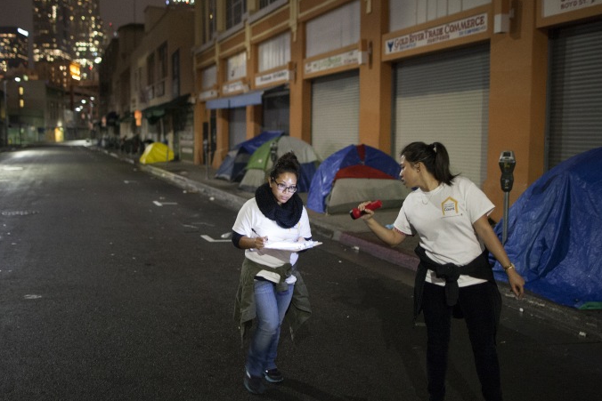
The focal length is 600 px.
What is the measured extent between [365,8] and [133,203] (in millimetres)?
8475

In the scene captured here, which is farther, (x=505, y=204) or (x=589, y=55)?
(x=589, y=55)

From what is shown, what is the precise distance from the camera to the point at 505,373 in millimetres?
4911

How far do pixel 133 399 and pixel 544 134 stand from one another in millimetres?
9294

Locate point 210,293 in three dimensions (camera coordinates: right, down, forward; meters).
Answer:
(-1.08, 1.12, 7.17)

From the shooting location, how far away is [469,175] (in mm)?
13322

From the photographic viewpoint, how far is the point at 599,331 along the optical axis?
5811mm

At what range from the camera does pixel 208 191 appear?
2054cm

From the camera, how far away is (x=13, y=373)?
4.64 m

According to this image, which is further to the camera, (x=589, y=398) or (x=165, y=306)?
(x=165, y=306)

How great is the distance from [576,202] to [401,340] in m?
2.91

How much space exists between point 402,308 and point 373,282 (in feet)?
4.02

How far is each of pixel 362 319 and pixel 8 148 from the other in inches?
2770

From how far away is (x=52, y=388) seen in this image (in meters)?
4.37

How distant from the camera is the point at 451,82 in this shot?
13.9m

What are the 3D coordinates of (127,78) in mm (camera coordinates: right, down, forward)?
(-20468, -14418, 70291)

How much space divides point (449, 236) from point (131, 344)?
3094mm

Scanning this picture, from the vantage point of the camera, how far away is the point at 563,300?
21.2 ft

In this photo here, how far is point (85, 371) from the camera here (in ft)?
15.5

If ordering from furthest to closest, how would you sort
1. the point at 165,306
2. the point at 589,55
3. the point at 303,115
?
the point at 303,115 > the point at 589,55 > the point at 165,306

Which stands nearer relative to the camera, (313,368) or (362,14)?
(313,368)

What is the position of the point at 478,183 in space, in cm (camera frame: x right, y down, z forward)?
(385, -37, 1309)

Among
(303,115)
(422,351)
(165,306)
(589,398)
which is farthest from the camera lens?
(303,115)
